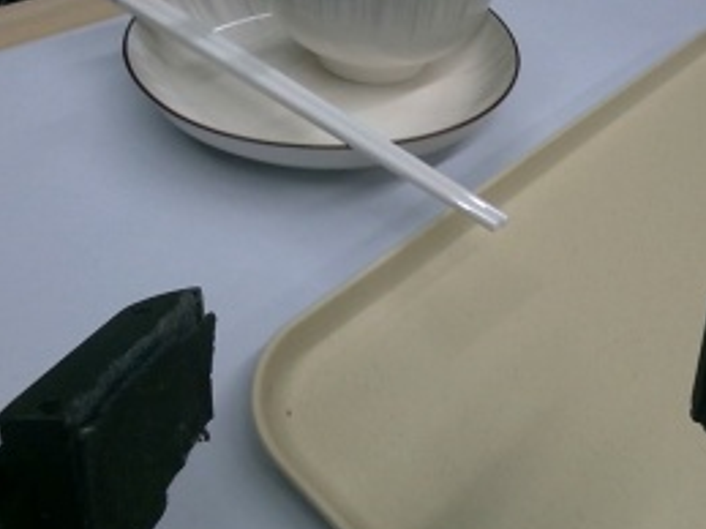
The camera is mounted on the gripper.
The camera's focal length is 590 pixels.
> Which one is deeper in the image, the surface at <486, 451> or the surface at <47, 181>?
surface at <47, 181>
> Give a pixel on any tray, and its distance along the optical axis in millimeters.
<641, 364>, 199 millimeters
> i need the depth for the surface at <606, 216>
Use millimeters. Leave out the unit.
249
